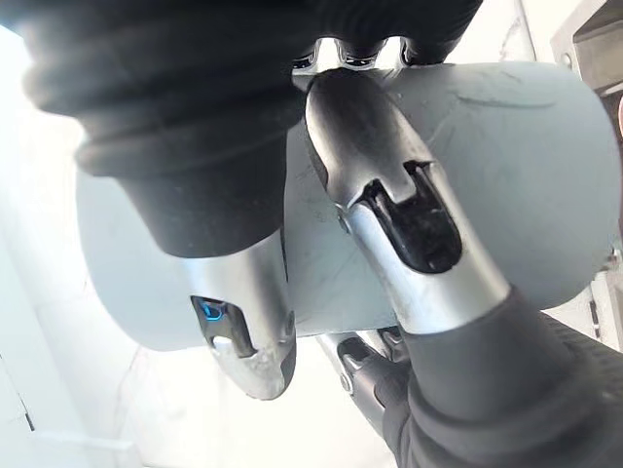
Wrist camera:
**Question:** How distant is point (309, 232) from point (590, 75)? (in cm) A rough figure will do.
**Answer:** About 47 cm.

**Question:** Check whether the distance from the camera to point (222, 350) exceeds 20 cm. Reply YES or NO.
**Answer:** NO.

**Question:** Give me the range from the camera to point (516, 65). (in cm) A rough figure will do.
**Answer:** About 9 cm.

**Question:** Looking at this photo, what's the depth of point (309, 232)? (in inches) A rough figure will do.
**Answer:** About 3 in.

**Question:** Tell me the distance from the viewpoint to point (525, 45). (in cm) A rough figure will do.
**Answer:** About 45 cm.

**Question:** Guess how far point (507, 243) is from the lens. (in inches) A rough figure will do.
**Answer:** About 4 in.

